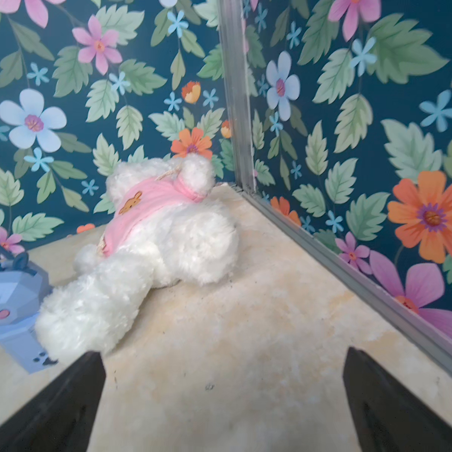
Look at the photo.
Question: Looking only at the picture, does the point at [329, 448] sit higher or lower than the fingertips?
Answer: lower

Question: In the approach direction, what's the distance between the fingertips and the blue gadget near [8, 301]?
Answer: approximately 10.1 cm

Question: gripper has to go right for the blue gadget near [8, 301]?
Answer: nope

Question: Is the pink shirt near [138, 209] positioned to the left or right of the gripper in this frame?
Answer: left

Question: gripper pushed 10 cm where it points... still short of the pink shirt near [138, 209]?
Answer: yep

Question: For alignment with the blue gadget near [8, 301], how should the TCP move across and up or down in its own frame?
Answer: left by 17.8 cm, then down by 6.6 cm

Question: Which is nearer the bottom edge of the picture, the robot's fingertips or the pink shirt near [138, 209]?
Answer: the robot's fingertips

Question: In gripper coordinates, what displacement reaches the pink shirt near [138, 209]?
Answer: left by 9.0 cm, then down by 3.3 cm, then forward by 20.7 cm

